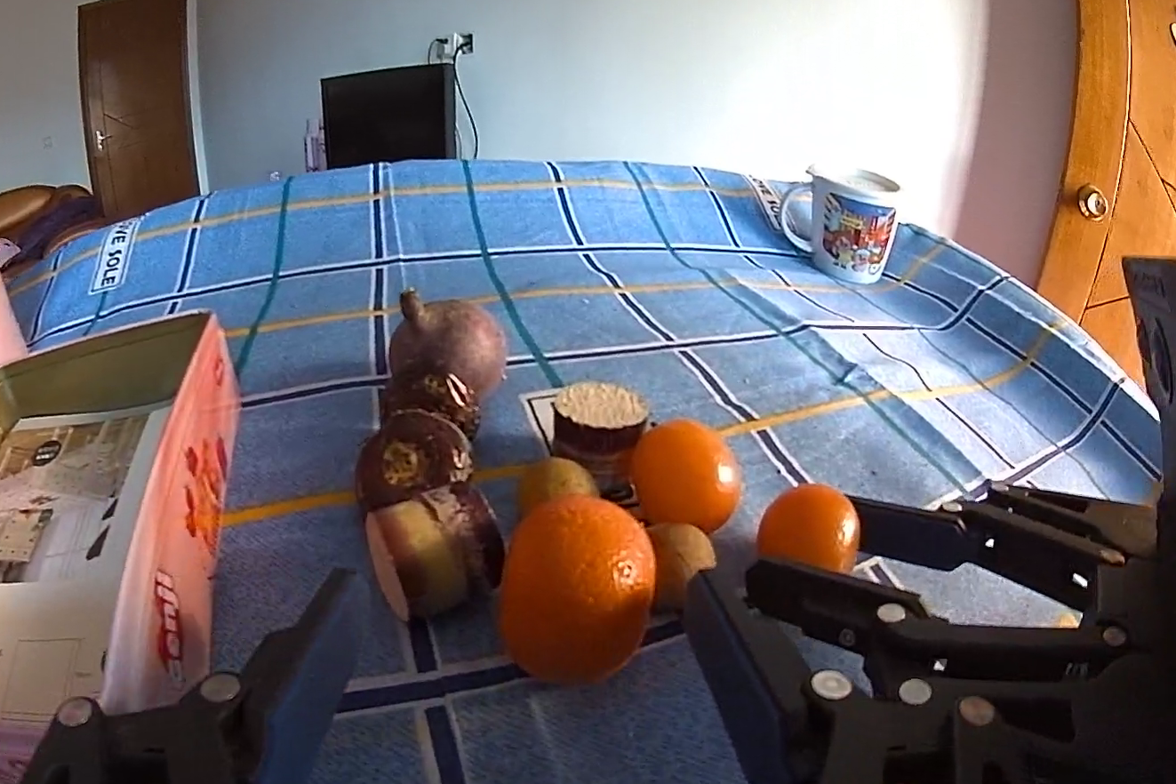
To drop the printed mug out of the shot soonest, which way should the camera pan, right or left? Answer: left
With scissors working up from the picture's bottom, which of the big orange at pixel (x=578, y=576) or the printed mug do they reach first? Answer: the big orange
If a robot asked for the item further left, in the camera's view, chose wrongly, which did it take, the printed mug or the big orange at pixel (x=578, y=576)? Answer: the printed mug
